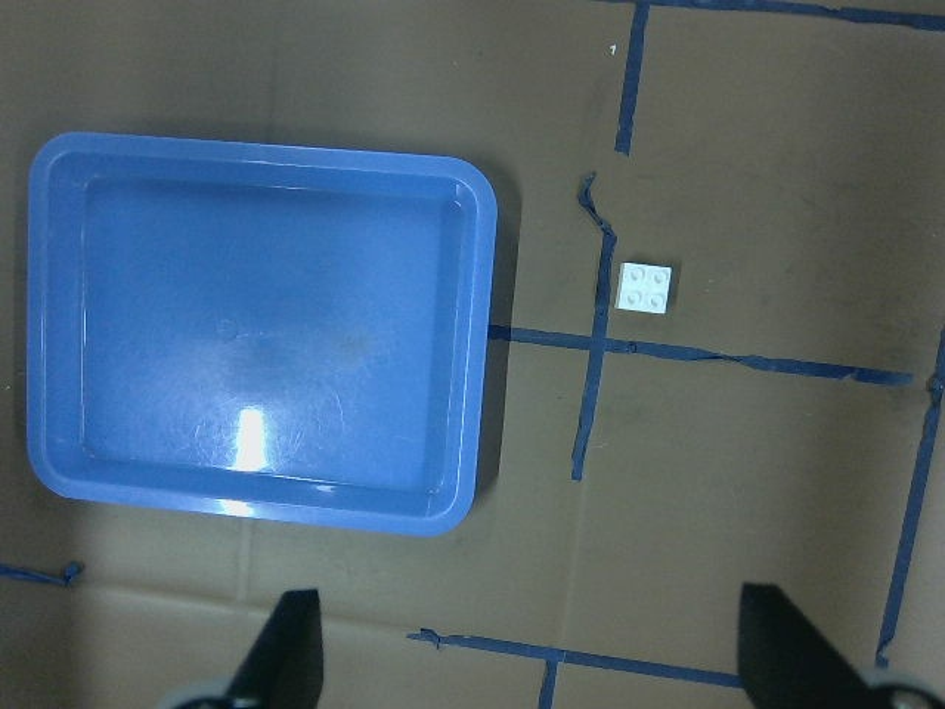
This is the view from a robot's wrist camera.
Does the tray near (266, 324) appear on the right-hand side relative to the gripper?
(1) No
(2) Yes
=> 1
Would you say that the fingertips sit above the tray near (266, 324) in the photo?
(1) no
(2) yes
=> 1
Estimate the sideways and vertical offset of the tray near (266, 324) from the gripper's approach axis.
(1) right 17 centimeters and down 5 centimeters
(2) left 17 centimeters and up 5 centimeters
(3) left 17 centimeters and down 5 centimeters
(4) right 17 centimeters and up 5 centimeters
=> 2
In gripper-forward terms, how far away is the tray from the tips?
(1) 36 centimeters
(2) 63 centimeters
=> 1
